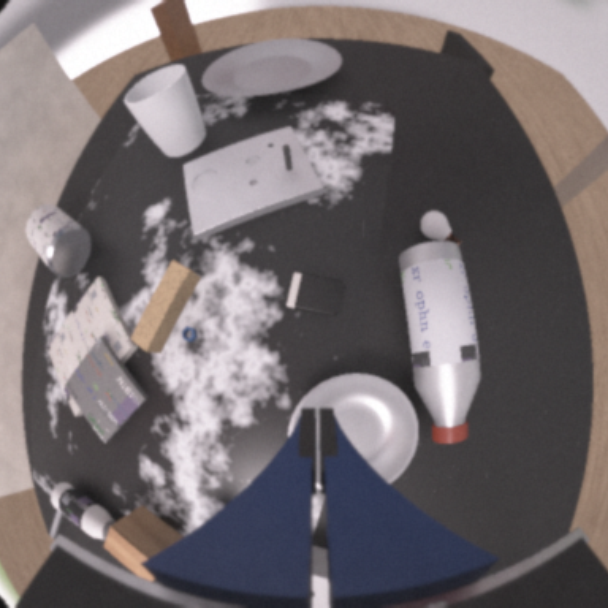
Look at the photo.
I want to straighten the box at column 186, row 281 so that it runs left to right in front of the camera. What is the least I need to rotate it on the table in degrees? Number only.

62

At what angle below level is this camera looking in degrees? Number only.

76

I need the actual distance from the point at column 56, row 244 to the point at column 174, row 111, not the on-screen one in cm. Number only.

19.9

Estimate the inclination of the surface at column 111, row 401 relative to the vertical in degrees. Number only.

77

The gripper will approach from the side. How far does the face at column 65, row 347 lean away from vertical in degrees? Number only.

90

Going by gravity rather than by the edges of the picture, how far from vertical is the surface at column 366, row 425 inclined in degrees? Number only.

90

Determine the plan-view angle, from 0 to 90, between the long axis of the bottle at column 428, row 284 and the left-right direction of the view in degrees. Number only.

87

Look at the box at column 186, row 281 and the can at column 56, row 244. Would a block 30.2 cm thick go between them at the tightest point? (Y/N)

N.

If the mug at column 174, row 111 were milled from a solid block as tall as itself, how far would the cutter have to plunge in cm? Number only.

10.1

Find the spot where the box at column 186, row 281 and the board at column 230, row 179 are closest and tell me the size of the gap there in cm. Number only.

3.3

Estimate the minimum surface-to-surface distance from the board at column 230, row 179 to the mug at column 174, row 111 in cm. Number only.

3.3

